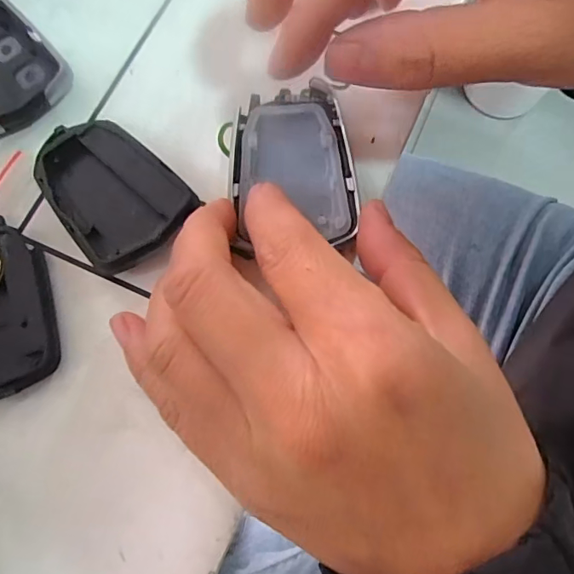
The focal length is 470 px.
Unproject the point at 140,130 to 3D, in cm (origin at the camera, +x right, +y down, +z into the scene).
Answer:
(-5.2, -5.5, 16.8)

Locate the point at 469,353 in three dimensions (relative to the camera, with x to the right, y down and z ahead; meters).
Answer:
(0.048, 0.017, 0.125)

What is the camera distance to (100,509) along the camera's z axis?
13.7 cm

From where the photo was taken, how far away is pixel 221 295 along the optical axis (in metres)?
0.110

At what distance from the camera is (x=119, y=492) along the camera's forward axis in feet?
0.452

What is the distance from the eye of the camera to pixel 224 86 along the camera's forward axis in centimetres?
17.4

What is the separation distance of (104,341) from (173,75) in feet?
0.323

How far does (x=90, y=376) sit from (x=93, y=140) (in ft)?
0.258

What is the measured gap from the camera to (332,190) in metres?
0.159

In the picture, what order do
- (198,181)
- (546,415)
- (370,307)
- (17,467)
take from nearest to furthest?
(370,307)
(17,467)
(198,181)
(546,415)

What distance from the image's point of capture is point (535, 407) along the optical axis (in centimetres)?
25.6

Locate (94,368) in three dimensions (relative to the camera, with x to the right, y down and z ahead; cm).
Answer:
(-5.9, 2.5, 14.6)

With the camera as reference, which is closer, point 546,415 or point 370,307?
point 370,307

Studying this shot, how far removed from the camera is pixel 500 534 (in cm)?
10.5

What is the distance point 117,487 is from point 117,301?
0.056 meters

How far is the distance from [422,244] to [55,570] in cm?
34.6

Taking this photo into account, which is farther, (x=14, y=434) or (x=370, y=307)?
(x=14, y=434)

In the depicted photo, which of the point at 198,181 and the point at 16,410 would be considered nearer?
the point at 16,410

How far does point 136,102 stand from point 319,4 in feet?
0.259

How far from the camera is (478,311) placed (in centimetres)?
38.2

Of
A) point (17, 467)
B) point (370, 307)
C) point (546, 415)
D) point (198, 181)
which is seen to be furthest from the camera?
point (546, 415)

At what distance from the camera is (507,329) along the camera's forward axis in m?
0.359

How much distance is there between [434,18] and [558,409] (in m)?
0.212
